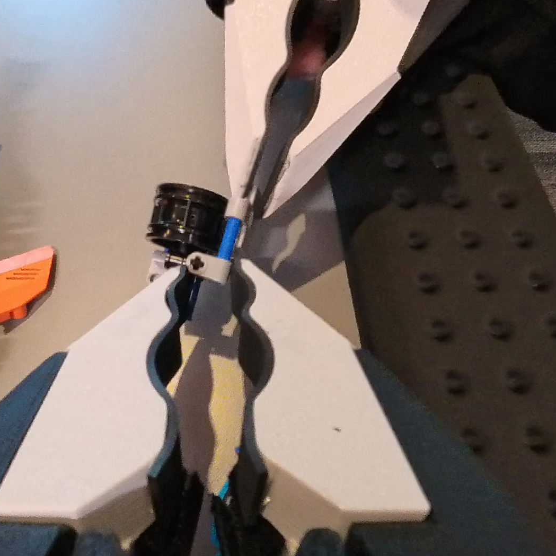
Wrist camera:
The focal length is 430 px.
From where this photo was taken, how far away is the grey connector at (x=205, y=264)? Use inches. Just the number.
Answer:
5.6
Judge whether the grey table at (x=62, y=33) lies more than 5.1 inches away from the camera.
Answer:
yes
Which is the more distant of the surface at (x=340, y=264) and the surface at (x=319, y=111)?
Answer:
surface at (x=340, y=264)
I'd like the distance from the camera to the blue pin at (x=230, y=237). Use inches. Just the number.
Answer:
5.8
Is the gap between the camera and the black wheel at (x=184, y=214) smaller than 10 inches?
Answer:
yes
